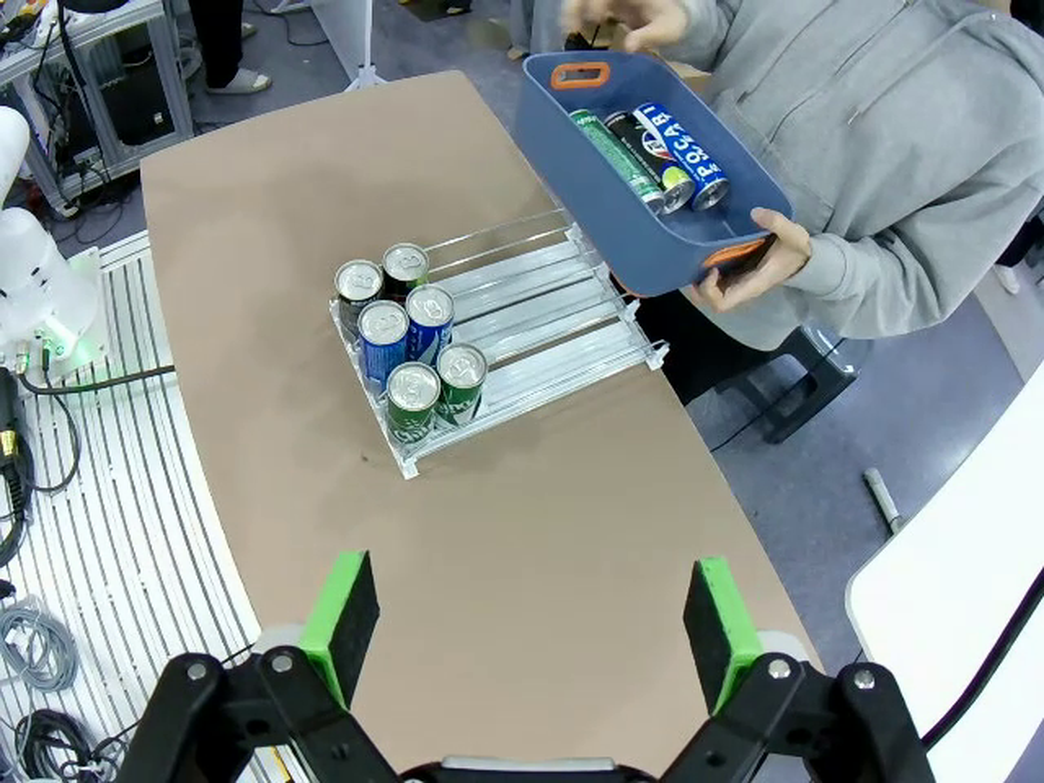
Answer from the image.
**Question:** How wide does the hand have to open to take the green can at pixel (462, 362) (cm)? Format: JSON
**Answer:** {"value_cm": 4.2}

**Question:** Figure out whether the green can at pixel (462, 362) or the blue bin is nearer the camera. Format: JSON
**Answer:** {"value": "blue bin"}

